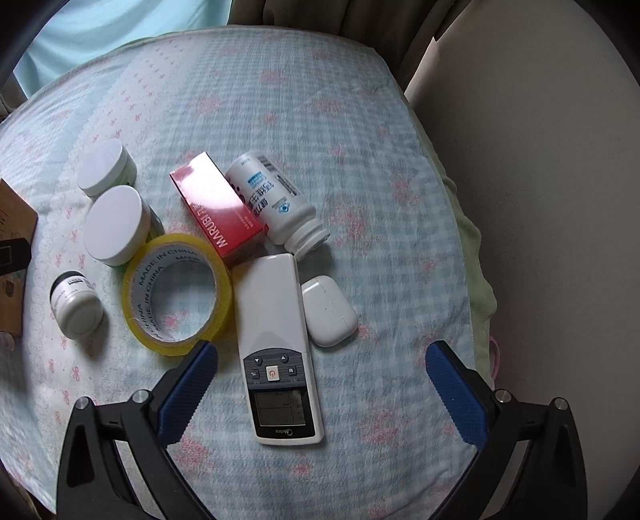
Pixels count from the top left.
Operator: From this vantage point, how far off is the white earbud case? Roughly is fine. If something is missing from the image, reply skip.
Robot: Around 212 millimetres.
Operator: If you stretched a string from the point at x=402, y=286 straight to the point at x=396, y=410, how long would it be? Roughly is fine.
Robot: Around 130 millimetres.
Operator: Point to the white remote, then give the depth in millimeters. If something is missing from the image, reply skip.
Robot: x=277, y=352, 186 millimetres
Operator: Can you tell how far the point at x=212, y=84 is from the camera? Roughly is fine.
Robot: Around 273 millimetres.
